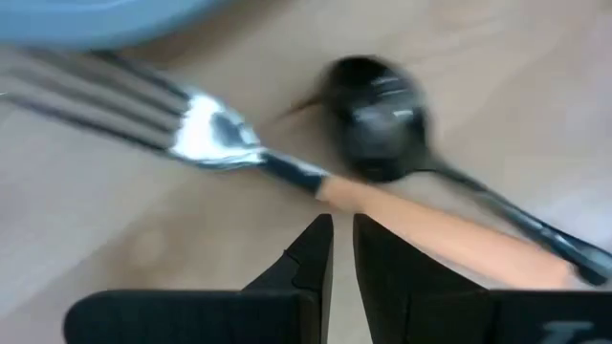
If you pull the handle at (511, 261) toward the centre of the photo, on which side of it are you, right or left?
=> left
For the shortest reach from an image edge to the handle, should the arm enter from the left or right edge?
=> right
